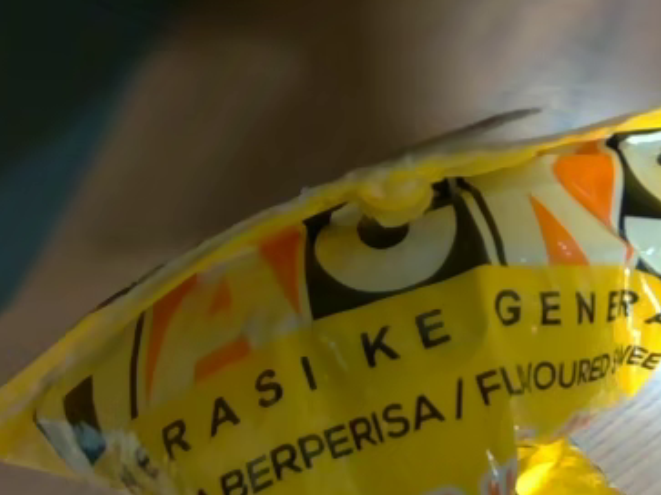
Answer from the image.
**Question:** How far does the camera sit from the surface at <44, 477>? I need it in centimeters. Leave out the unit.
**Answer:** 26.8

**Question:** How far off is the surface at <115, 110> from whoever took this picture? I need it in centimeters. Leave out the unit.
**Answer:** 18.8

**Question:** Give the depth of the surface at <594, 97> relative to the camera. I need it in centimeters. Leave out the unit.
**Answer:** 15.7

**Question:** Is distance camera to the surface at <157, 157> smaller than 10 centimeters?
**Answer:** Nope.

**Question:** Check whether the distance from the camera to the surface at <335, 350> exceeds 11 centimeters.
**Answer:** Nope.

